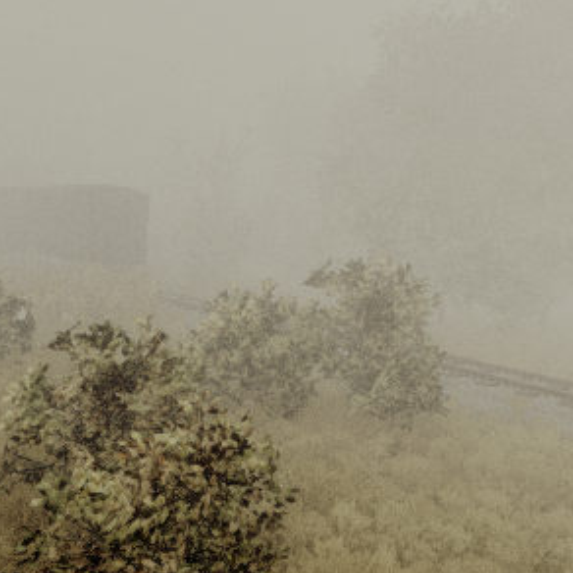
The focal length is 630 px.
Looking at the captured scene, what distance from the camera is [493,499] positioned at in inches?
349

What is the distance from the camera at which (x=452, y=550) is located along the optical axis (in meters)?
7.62

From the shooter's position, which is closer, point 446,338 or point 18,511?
point 18,511

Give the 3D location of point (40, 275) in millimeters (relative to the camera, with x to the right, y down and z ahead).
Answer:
(-11523, -389, 28851)

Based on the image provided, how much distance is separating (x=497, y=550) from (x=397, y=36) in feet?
78.4

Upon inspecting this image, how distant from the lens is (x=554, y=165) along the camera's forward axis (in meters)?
25.1

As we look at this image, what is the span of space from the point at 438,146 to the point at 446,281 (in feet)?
19.6

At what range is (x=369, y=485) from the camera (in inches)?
370

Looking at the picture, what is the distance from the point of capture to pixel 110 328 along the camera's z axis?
805 centimetres

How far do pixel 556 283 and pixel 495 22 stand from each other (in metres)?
14.4

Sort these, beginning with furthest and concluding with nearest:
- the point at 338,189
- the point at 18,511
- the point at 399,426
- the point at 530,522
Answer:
the point at 338,189 → the point at 399,426 → the point at 530,522 → the point at 18,511

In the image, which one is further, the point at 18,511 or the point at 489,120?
the point at 489,120

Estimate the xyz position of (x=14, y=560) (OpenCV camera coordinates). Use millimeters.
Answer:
(-3143, 3161, 6677)

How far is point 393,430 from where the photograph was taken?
1241 cm

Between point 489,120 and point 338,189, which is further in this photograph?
point 338,189

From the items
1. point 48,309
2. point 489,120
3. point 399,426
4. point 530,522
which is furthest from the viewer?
point 489,120

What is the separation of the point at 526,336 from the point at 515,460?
19169mm

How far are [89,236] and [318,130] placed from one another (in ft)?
85.7

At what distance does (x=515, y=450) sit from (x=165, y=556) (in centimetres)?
954

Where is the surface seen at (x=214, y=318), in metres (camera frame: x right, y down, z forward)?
(-1.55, 0.75, 13.31)

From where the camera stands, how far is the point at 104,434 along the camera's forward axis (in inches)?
307
